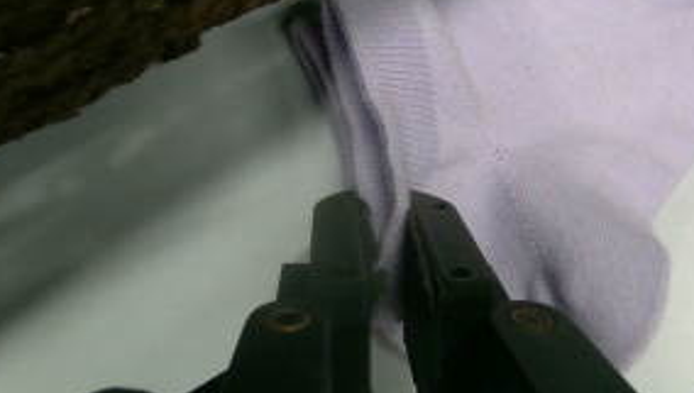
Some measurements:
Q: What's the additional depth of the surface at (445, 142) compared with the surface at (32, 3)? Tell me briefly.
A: 2.4 cm behind.
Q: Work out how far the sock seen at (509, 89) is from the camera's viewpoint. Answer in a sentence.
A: It's 11.9 cm away.
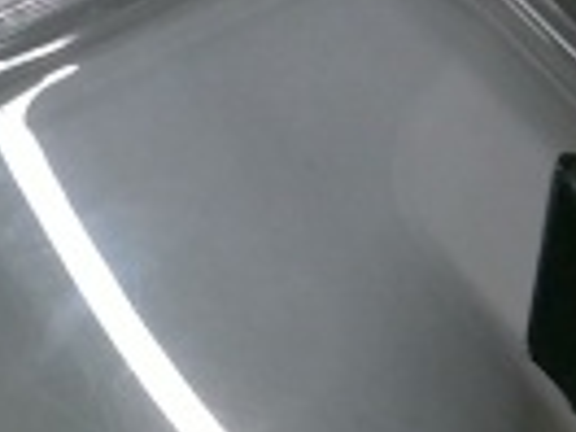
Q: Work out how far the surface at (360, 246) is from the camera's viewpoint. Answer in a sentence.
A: It's 11.7 cm away.
